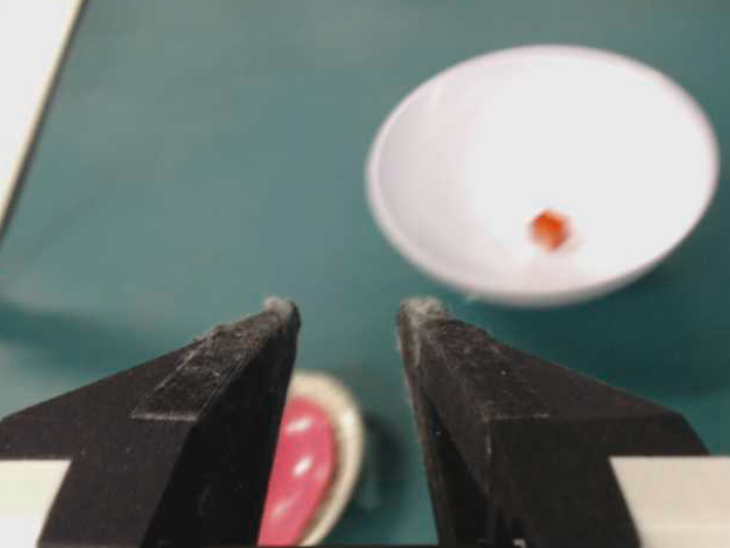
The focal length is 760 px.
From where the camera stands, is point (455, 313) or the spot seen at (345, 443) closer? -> The spot seen at (345, 443).
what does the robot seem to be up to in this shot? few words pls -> Probably picking or placing tabletop items
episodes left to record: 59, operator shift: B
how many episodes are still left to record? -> There are 59 episodes left to record.
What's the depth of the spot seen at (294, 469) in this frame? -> 12.9 inches.
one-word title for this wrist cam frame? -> Tabletop
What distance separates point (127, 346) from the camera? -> 16.4 inches.
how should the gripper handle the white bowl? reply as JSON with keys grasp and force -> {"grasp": "pinch the rim with one finger inside and one outside", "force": "gentle"}
